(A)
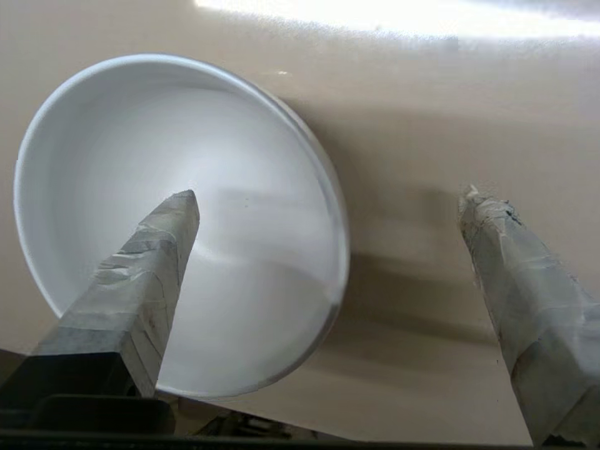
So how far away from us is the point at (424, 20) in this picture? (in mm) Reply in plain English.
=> The distance between the lens and the point at (424, 20) is 145 millimeters.
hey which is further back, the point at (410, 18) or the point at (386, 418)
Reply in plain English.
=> Of the point at (410, 18) and the point at (386, 418), the one farther from the camera is the point at (386, 418).
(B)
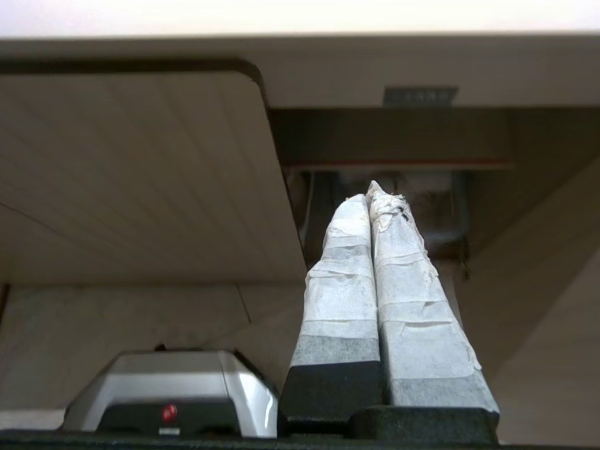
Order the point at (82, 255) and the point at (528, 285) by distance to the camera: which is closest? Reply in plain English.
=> Between the point at (528, 285) and the point at (82, 255), the nearer to the camera turns out to be the point at (528, 285).
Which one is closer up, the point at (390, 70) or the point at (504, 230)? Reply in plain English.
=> Looking at the point at (390, 70) and the point at (504, 230), what sits nearer the lens is the point at (390, 70).
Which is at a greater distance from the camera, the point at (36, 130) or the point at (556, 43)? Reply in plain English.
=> Depth comparison of the point at (36, 130) and the point at (556, 43): the farther is the point at (36, 130).
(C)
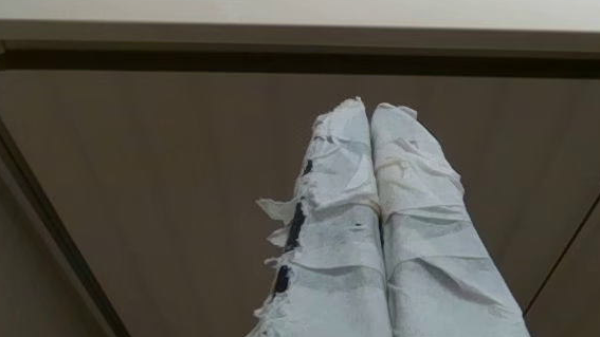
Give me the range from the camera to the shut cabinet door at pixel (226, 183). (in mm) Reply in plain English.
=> Relative to the camera, the shut cabinet door at pixel (226, 183) sits at a depth of 502 millimeters.
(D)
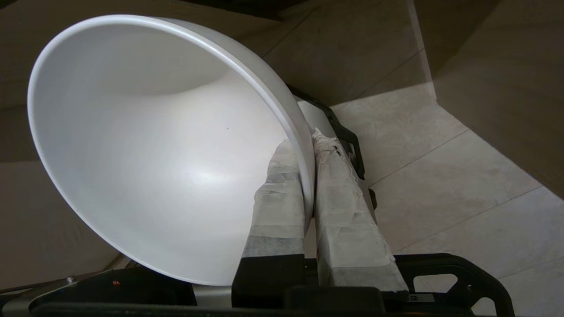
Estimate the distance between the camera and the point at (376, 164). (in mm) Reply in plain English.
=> The range from the camera to the point at (376, 164) is 1139 millimeters.
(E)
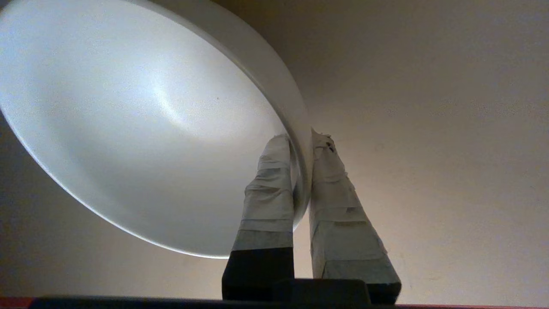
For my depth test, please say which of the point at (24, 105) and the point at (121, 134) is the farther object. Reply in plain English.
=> Between the point at (24, 105) and the point at (121, 134), the object deeper in the scene is the point at (121, 134).
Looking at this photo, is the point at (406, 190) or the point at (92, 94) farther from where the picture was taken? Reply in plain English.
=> Given the point at (406, 190) and the point at (92, 94), the farther one from the lens is the point at (406, 190).
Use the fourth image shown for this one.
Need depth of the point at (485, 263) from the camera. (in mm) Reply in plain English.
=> The depth of the point at (485, 263) is 1219 millimeters.
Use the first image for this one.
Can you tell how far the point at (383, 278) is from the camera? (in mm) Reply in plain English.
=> From where the picture was taken, the point at (383, 278) is about 177 millimeters away.
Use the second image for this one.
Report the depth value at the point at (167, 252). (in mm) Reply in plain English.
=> From the lens, the point at (167, 252) is about 838 millimeters away.
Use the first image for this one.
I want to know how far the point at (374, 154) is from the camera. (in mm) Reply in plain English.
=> As far as I can tell, the point at (374, 154) is 162 millimeters from the camera.
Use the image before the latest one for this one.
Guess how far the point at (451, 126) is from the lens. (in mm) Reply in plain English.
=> The distance between the lens and the point at (451, 126) is 1017 millimeters.
